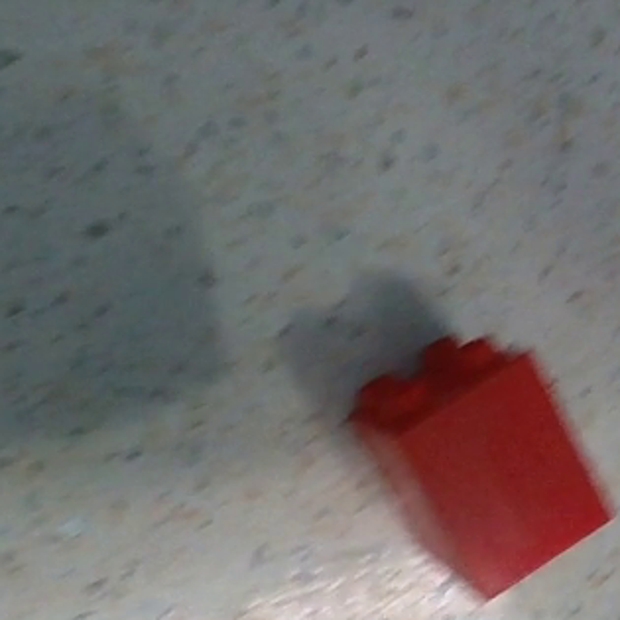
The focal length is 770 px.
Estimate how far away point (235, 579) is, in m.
0.169
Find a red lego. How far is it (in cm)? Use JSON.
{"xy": [467, 435], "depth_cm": 14.3}
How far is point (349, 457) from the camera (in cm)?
17.0
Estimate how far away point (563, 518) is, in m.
0.148
